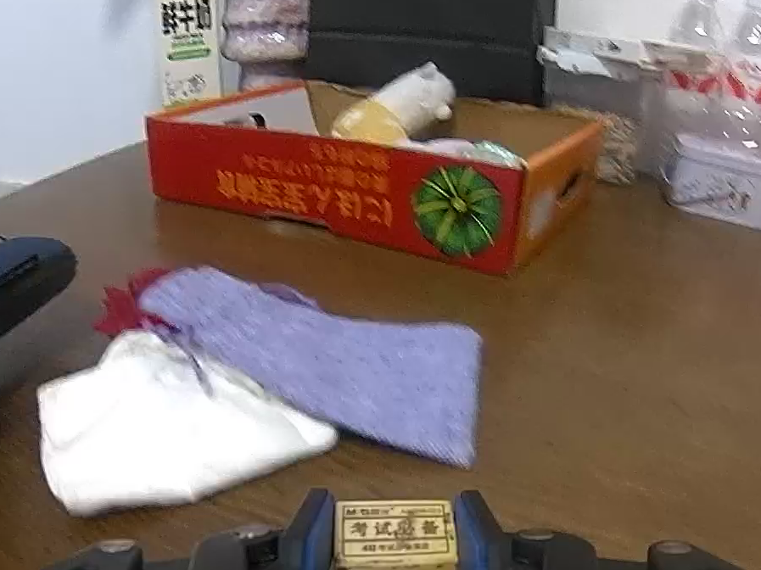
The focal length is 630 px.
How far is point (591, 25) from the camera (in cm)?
60.0
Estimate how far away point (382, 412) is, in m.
0.249
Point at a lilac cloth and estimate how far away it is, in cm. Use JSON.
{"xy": [400, 386], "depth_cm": 26.9}
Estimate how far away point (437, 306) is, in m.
0.347
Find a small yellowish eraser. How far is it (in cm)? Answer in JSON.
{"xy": [390, 543], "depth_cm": 12.2}
